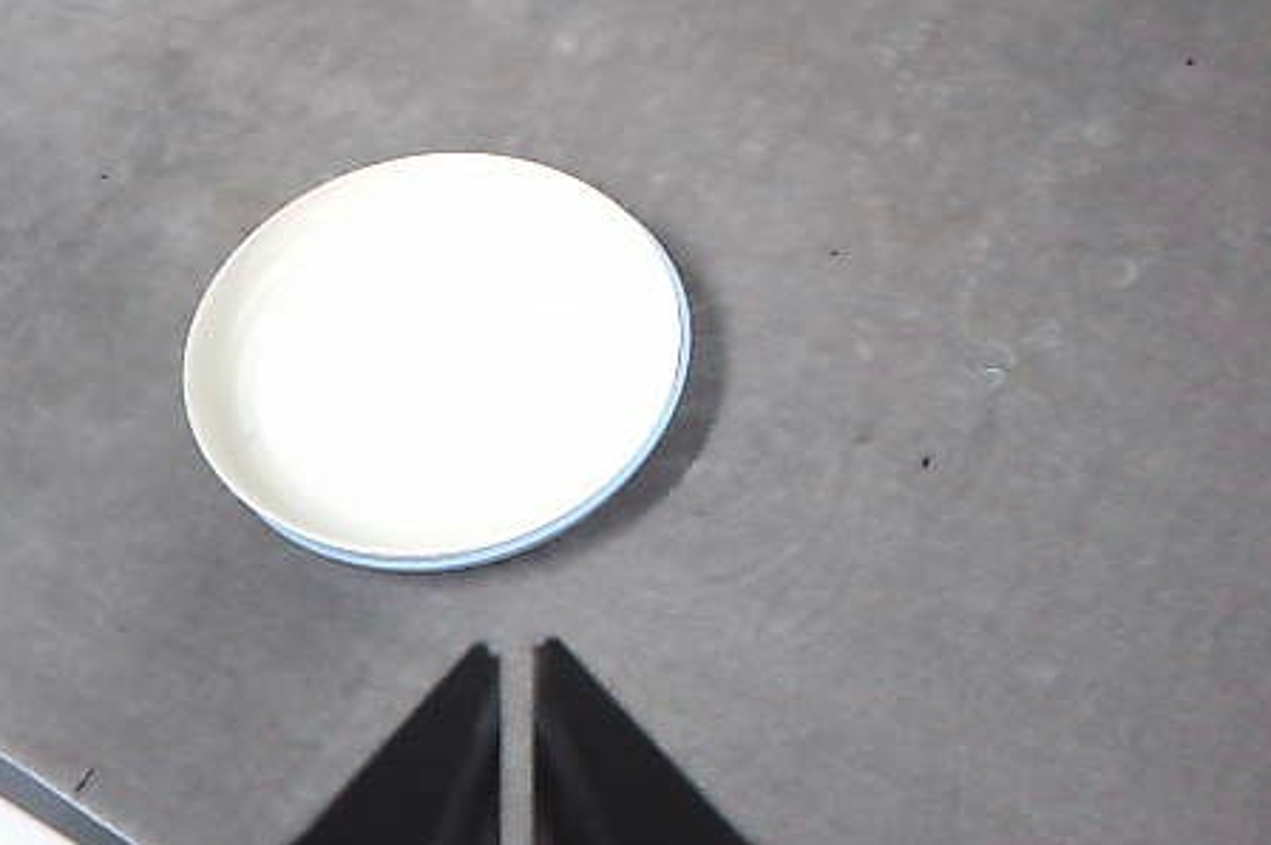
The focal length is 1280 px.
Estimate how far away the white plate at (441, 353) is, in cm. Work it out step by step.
Actual size ≈ 19.4 cm
Opposite edges: (273, 523), (600, 196)
Size in pixels = sqrt((600 - 273)^2 + (523 - 196)^2) = 462 px
Depth = focal length * actual size / size in pixels = 1280 * 19.4 / 462 = 53.7 cm
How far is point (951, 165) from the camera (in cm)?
55.4
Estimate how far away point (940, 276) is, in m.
0.521
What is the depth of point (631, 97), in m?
0.619
